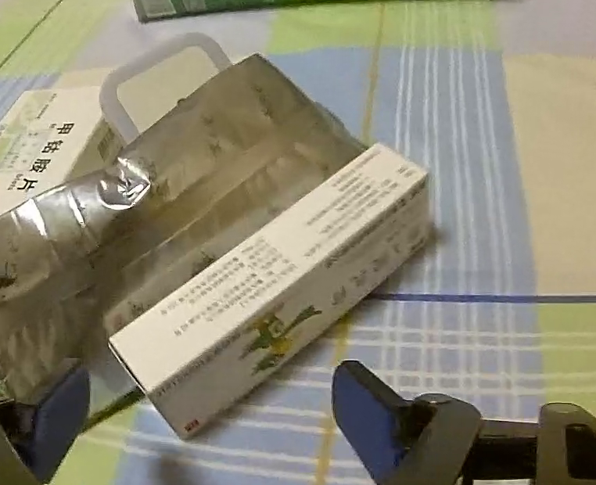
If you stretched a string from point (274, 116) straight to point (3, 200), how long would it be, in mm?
Looks like 131 millimetres.

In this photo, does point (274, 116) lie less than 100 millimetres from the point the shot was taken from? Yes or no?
No.

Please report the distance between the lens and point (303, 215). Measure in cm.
Its depth is about 19.5 centimetres.

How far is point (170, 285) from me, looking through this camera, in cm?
Around 18.9 centimetres.

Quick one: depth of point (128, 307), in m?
Close to 0.185 metres.

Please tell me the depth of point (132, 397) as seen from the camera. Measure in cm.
It's 19.9 centimetres away.

